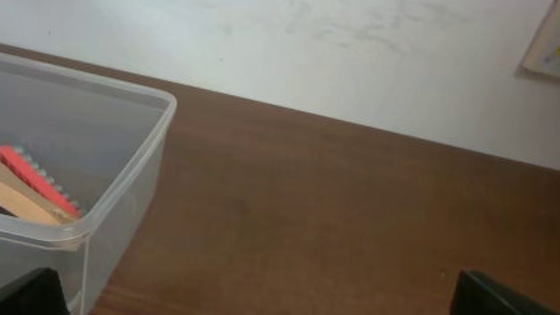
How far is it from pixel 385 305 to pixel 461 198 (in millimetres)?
239

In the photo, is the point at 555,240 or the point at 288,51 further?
the point at 288,51

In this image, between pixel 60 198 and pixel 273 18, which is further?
pixel 273 18

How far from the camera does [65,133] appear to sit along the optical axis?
35.9 cm

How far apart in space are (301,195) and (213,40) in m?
0.29

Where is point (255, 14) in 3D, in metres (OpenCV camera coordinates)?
(-0.035, -0.205, 0.570)

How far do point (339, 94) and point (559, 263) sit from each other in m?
0.34

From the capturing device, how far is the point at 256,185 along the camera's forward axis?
43.6cm

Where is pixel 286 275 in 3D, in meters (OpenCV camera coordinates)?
(0.005, 0.097, 0.338)

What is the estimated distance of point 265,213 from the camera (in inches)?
15.75

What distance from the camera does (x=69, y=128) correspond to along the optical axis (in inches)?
14.00

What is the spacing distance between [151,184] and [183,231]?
5.0 cm

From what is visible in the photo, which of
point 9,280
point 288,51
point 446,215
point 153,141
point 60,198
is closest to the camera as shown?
point 9,280

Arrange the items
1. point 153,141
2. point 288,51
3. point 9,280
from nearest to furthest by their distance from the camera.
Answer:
point 9,280 → point 153,141 → point 288,51

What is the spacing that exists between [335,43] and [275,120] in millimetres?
142

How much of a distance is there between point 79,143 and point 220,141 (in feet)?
0.57

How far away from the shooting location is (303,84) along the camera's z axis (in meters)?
0.62

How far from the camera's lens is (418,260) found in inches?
15.60

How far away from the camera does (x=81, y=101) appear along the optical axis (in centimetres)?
34.3

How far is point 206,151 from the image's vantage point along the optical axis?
18.41 inches

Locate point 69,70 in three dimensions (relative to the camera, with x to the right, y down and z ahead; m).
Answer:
(-0.182, -0.075, 0.335)

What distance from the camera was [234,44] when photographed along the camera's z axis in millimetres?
592

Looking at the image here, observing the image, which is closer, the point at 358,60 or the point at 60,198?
the point at 60,198
